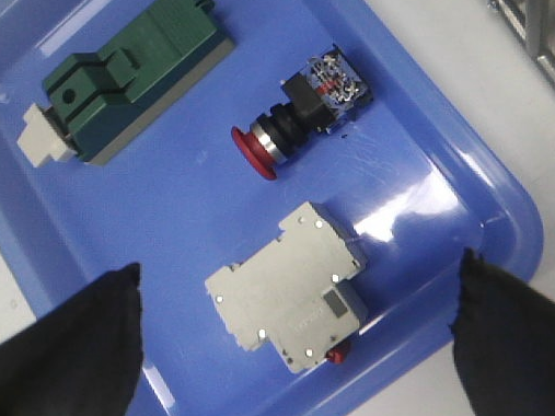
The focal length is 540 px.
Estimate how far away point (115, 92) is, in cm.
31.2
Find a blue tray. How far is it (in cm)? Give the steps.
Position in the image: (178, 205)
Edge pixels: (28, 300), (395, 41)
Span in the image = sqrt((395 - 28)**2 + (300 - 41)**2) = 449 px
Physical span ~ 26.1 cm
Distance = focal length * physical span / span in the image = 540 * 26.1 / 449 = 31.4 cm
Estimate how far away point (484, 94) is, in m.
0.296
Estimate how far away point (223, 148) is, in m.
0.329
